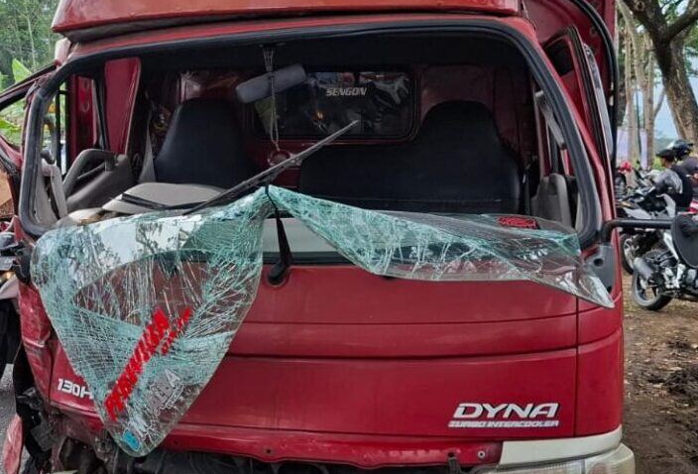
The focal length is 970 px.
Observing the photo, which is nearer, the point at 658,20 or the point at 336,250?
the point at 336,250

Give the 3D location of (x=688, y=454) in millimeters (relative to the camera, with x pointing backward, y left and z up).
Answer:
(-5626, -1852, -1188)

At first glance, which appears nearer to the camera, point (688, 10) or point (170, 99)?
point (170, 99)

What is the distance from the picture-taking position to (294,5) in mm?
2848

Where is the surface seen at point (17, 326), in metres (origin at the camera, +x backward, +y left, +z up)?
(-6.33, 2.21, -0.60)

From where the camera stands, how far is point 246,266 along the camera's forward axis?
94.6 inches

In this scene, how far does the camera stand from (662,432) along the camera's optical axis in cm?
602

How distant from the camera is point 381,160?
3477mm

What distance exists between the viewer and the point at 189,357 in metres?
2.38

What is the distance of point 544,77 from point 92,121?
2.18 m

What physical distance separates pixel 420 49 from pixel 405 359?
3.98ft

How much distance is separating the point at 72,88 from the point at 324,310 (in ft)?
6.59

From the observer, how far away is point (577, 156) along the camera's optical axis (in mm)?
2846

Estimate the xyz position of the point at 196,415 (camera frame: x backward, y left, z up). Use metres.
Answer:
(-2.58, 0.41, -0.47)

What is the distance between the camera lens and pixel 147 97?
411 cm

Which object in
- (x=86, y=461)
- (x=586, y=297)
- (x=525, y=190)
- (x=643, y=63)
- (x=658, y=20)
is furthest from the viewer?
(x=643, y=63)

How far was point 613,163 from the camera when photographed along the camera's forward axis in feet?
13.7

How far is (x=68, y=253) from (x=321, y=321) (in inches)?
27.8

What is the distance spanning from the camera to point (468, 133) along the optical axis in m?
3.50

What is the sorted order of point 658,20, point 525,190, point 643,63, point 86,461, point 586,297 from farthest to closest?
point 643,63 > point 658,20 > point 525,190 > point 86,461 > point 586,297

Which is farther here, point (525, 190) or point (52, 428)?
point (525, 190)

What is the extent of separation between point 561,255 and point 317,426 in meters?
0.76

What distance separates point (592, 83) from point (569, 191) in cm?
100
